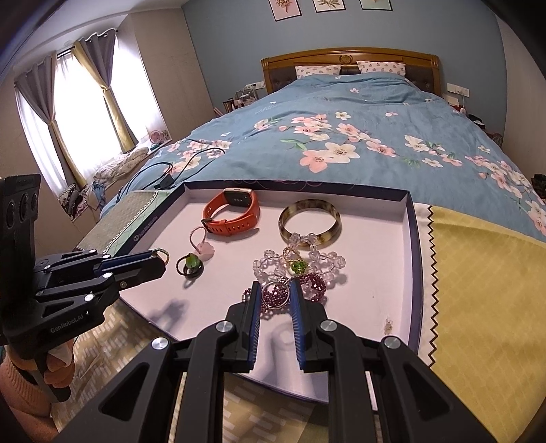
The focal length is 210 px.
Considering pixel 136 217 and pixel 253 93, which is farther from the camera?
pixel 253 93

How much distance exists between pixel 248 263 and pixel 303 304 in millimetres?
104

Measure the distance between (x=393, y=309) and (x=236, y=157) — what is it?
49.6 cm

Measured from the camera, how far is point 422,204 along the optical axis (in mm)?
182

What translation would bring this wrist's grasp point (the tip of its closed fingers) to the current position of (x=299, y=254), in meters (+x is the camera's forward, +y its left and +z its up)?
(0.052, -0.021, 0.021)

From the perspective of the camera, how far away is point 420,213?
0.180 meters

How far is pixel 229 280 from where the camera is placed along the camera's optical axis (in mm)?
183

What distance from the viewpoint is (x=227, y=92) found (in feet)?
7.219

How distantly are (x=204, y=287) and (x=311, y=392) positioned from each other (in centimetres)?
12.8

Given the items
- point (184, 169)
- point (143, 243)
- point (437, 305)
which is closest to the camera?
point (437, 305)

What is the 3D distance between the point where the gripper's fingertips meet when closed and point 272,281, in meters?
0.041

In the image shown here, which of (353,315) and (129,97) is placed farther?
(129,97)

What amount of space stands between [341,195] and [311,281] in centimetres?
10.3

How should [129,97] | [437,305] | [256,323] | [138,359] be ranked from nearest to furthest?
[138,359]
[256,323]
[437,305]
[129,97]

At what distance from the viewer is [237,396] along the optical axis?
0.111 metres

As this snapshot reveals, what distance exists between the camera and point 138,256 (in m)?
0.151

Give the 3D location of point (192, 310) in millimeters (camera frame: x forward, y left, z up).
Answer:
(167, 72, -66)

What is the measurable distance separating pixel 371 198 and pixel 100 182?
7.671 ft

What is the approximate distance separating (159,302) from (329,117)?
29.65 inches

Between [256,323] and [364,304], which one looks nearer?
[256,323]

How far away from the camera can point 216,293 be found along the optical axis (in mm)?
176

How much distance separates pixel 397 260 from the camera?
0.518 ft

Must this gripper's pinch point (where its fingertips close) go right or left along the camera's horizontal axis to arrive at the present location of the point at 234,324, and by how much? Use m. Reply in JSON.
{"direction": "left", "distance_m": 0.018}

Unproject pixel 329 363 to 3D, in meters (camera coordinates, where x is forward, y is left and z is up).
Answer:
(0.067, -0.021, -0.048)

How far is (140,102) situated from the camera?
5.768 feet

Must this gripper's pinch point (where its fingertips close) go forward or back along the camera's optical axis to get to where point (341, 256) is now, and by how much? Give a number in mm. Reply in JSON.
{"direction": "forward", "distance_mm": 43}

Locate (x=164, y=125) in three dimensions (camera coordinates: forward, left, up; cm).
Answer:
(193.7, 126.5, 128.4)
